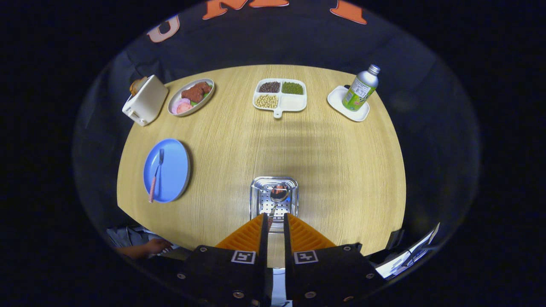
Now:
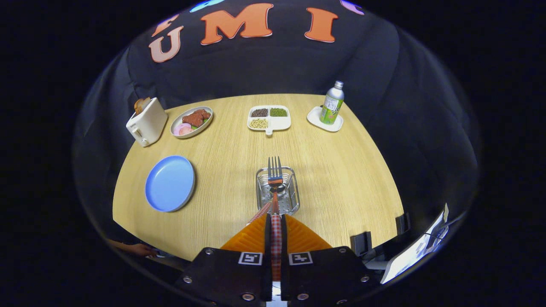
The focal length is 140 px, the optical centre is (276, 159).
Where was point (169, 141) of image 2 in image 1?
[167, 119]
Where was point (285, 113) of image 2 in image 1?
[300, 90]
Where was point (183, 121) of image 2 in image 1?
[182, 96]
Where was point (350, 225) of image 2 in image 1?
[346, 234]
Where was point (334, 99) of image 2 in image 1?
[365, 85]
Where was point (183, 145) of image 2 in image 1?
[180, 124]
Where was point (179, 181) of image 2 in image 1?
[174, 168]
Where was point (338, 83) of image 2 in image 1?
[374, 68]
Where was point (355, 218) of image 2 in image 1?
[353, 227]
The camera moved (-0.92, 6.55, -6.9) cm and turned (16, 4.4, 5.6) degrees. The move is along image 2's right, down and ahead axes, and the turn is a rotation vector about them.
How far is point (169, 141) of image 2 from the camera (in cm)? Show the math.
Match in image 1: (167, 119)
Lens distortion: too large to triangulate
Depth: about 46.1 cm
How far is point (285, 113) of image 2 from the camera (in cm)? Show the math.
Match in image 1: (300, 90)
Lens distortion: too large to triangulate
Depth: about 52.0 cm
